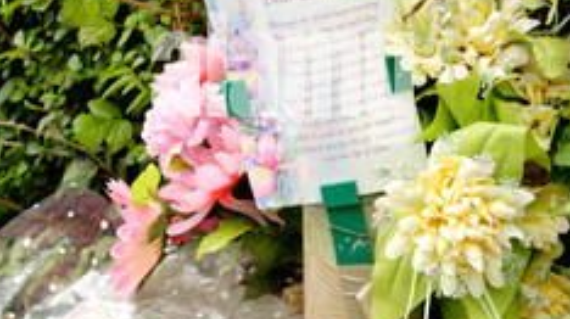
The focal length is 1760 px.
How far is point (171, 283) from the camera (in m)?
1.27
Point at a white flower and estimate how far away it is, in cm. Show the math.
Position in the image: (456, 222)
Endpoints: (395, 181), (507, 259)
Apparent span = sqrt((507 - 395)^2 + (259 - 181)^2) = 136 px
True span ≈ 7.8 cm
Distance = focal length * true span / apparent span = 1760 * 7.8 / 136 = 100.9 cm
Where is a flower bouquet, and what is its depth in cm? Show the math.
Position in the image: (188, 171)
Endpoints: (132, 295), (215, 40)
Apparent span = sqrt((215 - 132)^2 + (295 - 40)^2) = 268 px
True span ≈ 17.6 cm
Distance = focal length * true span / apparent span = 1760 * 17.6 / 268 = 115.6 cm
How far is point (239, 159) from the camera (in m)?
1.13
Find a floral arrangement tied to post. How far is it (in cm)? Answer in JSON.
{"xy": [500, 252], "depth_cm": 101.0}
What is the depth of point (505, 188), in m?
1.01
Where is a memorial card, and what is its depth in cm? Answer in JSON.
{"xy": [313, 69], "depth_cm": 109.5}
